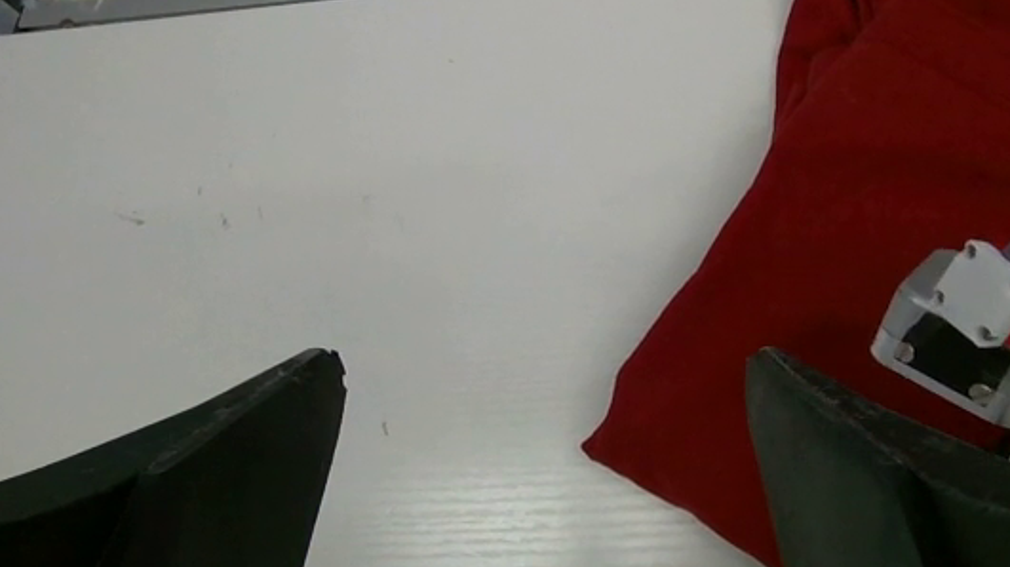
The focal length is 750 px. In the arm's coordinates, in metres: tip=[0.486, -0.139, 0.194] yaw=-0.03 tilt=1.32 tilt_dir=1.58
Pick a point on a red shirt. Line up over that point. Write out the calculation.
Red shirt: at (906, 101)
Where the gripper would land: (614, 492)
Offset right in the image ≈ 0.127 m
Offset up in the image ≈ 0.140 m
Image right, in the arm's axes = (cos(yaw), sin(yaw)) = (cos(-0.03), sin(-0.03)) = (1.000, -0.030)
Image up, in the arm's axes = (-sin(yaw), cos(yaw)) = (0.030, 1.000)
Move = offset right · image right + offset up · image up = 0.127 · (1.000, -0.030) + 0.140 · (0.030, 1.000) = (0.131, 0.136) m
New position = tip + move = (0.486, -0.139) + (0.131, 0.136) = (0.617, -0.003) m
Distance to move = √(0.131² + 0.136²) = 0.189 m
Lined up to begin with (within 0.02 m)? 0.189 ≥ 0.02, so no
